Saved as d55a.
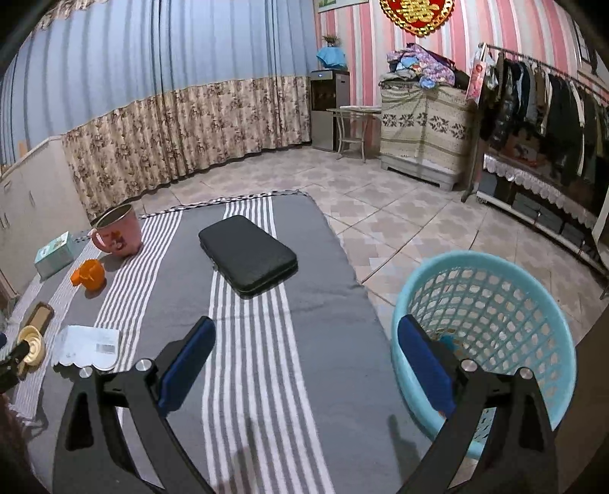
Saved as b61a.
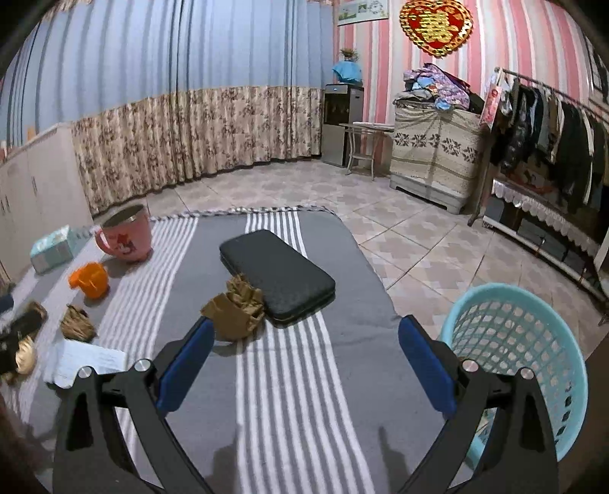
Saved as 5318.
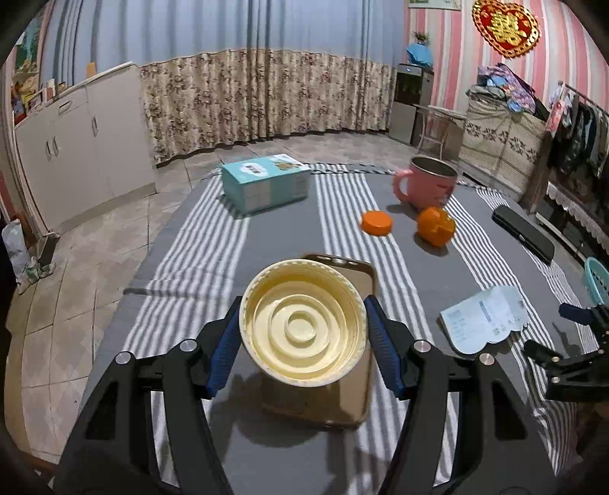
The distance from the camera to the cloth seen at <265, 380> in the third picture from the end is 168 mm.
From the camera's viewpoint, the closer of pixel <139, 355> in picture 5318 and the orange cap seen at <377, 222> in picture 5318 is pixel <139, 355> in picture 5318.
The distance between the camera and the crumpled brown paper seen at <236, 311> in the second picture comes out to 183 mm.
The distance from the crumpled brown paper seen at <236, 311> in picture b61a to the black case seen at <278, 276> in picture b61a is 79 mm.
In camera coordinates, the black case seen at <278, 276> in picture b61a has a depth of 253 mm.
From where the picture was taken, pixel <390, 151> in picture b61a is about 2125 mm away.
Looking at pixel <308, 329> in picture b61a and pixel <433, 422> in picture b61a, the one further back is pixel <308, 329> in picture b61a.
